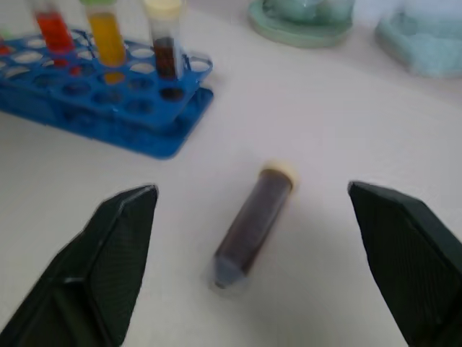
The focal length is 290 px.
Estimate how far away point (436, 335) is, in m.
0.061
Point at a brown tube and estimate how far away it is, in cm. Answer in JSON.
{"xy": [252, 223], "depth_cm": 20.2}
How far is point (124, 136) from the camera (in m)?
0.287
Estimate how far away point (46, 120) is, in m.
0.297
